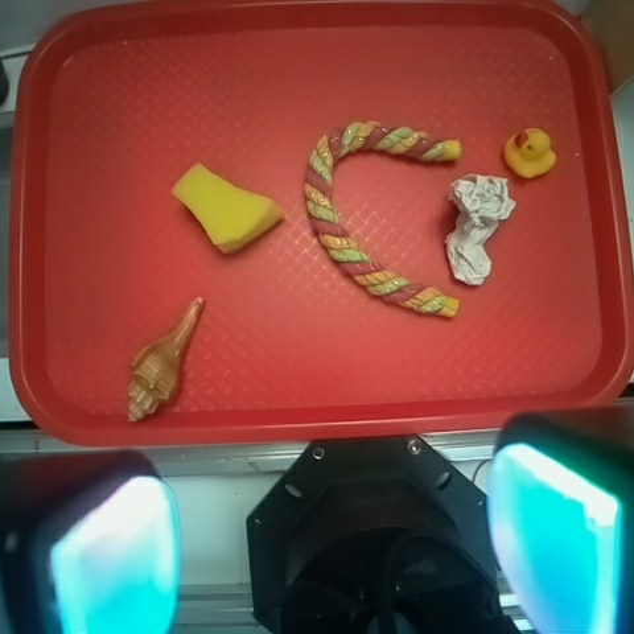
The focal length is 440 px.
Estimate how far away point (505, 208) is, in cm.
27.0
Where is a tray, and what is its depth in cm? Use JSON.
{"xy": [28, 264], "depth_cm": 28.1}
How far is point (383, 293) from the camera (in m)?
0.284
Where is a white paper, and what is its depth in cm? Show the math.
Location: (477, 227)
Edges: (474, 286), (484, 175)
Span in the image = √((484 − 474)² + (286 − 175)²) = 111 px
Physical span ≈ 7.0 cm
Depth = focal length × physical span / span in the image = 440 × 7.0 / 111 = 27.7 cm
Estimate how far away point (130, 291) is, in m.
0.288
